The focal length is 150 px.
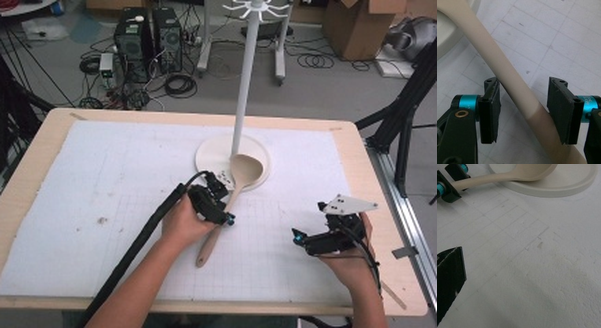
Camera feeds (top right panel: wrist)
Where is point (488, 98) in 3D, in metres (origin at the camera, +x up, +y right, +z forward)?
(-0.007, -0.014, 0.067)

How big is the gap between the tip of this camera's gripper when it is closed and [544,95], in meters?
0.02

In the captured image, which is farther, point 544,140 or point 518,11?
point 518,11

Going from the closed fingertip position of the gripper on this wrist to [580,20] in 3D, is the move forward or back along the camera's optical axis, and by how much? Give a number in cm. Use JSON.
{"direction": "forward", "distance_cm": 2.8}

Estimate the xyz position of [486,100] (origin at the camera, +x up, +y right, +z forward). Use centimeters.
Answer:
(-0.9, -1.5, 6.6)

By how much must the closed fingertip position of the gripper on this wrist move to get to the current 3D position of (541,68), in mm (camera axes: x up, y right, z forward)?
(19, 16, 8)

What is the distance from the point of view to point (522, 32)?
0.13 metres

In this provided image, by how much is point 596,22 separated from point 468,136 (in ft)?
0.49

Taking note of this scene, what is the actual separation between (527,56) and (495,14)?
0.05 metres

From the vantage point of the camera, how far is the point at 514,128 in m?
0.11

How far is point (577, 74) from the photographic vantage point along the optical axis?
12.6cm

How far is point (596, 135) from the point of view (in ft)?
0.21

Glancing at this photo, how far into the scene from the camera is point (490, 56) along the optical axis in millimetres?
85

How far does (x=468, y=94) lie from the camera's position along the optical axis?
0.11 metres

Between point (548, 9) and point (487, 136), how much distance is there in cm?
12.5

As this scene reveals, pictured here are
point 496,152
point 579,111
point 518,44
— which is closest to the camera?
point 579,111

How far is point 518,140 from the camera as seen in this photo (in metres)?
0.10

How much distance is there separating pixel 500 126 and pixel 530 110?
0.03 metres

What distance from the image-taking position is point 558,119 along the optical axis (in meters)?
0.08

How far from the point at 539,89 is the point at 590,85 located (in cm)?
4.4

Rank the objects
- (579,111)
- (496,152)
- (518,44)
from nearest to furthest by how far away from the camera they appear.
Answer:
(579,111) < (496,152) < (518,44)

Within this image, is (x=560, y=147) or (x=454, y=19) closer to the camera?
(x=560, y=147)

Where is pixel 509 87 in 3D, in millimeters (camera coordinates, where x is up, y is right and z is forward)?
(-3, -6, 84)

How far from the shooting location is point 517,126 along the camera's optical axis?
0.11 m

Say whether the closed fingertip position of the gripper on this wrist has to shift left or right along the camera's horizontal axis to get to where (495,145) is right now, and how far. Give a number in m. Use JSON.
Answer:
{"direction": "left", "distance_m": 0.019}

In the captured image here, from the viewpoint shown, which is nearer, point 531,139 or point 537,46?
point 531,139

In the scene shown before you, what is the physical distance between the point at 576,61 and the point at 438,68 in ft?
0.37
